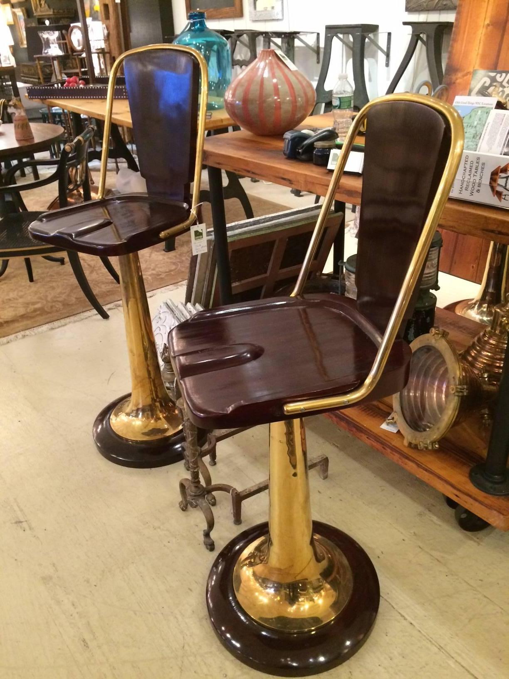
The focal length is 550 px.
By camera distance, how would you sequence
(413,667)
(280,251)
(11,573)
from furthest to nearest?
(280,251) → (11,573) → (413,667)

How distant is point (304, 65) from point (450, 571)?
498 centimetres

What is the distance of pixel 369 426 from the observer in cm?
160

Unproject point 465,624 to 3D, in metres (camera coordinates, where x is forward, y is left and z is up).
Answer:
(1.25, -0.48, -0.65)

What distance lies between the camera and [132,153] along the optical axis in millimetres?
5902

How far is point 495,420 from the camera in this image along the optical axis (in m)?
1.31

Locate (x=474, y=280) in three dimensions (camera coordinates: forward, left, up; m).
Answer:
(2.86, -1.15, 0.31)

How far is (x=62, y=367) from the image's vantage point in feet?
7.70

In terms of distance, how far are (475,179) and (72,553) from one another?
1356mm

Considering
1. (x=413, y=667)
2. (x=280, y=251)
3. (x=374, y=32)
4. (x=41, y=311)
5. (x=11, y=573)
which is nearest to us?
(x=413, y=667)

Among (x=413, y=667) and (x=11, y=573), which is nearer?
(x=413, y=667)

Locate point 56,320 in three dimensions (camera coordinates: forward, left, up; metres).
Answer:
(2.74, 0.99, 0.09)

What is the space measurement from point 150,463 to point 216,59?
1.81 metres

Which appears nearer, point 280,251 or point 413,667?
point 413,667

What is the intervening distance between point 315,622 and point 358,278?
750 millimetres

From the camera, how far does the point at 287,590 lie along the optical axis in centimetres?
121

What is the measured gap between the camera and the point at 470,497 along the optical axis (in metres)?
1.35

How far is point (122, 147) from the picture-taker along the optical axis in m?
3.63

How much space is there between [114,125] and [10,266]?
1103 millimetres

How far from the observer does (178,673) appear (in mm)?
1187

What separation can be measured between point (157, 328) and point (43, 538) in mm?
847

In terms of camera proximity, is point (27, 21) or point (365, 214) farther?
point (27, 21)

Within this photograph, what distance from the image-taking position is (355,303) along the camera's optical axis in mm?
1167
